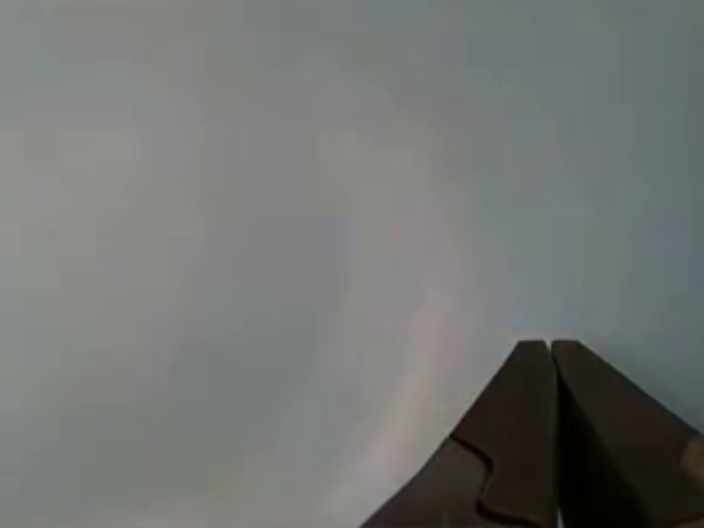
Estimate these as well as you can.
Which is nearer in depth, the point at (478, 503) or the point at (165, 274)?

The point at (478, 503).

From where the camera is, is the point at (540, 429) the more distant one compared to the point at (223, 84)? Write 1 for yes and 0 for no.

0

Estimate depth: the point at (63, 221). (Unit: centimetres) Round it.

14 centimetres.

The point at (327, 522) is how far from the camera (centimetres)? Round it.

14 centimetres.

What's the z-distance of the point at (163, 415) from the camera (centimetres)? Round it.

14 centimetres.

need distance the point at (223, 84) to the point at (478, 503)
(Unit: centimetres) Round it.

10 centimetres.

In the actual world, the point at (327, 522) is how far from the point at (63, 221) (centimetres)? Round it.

7 centimetres.

